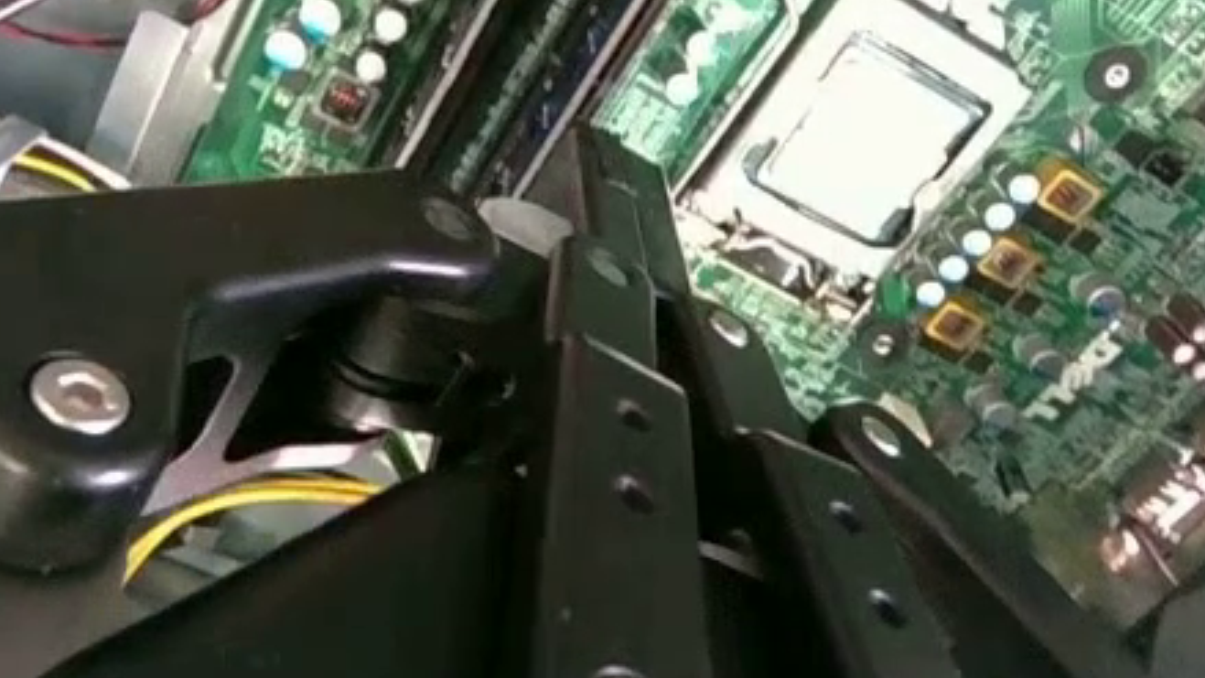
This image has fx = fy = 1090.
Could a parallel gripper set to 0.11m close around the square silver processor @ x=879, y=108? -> yes
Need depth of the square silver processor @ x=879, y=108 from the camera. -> 21.6cm
